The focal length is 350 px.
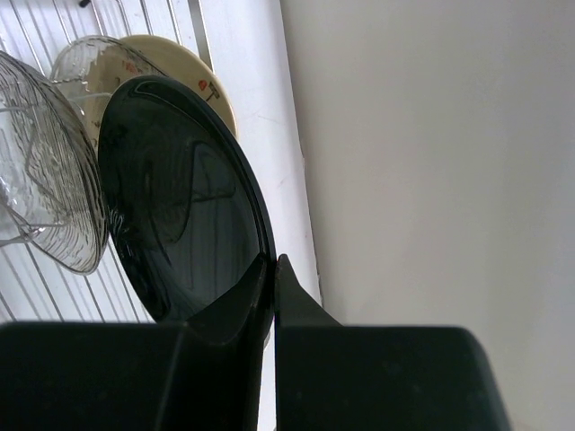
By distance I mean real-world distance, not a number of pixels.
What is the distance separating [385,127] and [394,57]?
9.8 cm

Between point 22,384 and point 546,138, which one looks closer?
point 22,384

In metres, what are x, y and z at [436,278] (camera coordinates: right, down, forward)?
(0.252, 0.098, 0.594)

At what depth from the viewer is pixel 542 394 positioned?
22.53 inches

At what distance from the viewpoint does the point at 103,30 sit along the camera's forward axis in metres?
0.33

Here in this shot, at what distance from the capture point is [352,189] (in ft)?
2.01

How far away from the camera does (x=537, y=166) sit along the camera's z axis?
1.432ft

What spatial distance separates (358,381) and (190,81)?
0.943 ft

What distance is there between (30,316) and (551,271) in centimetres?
61.8

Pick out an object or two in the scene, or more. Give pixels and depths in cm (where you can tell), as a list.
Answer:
- black plate (179, 206): 18.1 cm
- tan plate (201, 76): 27.2 cm
- clear plate (40, 180)

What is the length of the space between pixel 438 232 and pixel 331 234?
0.20 m

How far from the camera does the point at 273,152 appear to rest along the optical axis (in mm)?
565

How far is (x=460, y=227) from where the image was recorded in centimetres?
52.9

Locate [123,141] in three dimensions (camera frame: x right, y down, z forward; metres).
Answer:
(-0.087, -0.042, 0.186)

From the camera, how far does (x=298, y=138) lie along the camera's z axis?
24.35 inches

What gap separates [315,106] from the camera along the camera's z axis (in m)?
0.58

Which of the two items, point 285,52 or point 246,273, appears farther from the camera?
point 285,52

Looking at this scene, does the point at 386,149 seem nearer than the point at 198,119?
No
